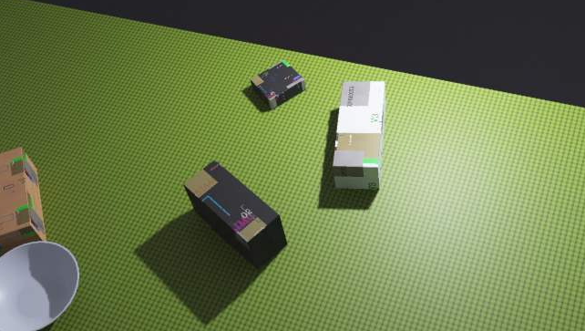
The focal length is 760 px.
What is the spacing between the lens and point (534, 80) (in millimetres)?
2455

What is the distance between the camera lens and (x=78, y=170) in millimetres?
1450

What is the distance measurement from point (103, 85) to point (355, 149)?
587 millimetres

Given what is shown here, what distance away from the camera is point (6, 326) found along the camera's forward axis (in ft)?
4.07

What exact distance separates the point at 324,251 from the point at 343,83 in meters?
0.32

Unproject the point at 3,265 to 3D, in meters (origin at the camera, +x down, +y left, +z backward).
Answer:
(0.172, 0.497, -1.301)

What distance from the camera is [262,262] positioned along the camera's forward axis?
126.2 centimetres

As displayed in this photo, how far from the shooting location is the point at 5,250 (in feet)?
4.35

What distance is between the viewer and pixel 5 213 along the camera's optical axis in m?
1.32

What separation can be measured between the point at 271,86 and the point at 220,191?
301mm

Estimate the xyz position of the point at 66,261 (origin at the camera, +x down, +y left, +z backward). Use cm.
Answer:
(16.4, 38.8, -129.8)

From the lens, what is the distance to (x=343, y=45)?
2668 mm

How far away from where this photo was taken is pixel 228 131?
1456mm

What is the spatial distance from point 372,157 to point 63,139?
2.059 ft

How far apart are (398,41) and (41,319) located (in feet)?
5.68

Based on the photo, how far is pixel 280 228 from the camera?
1.24 meters

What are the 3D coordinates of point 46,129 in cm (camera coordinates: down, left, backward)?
(-7.1, 49.2, -152.4)

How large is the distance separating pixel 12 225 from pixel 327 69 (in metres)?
0.66
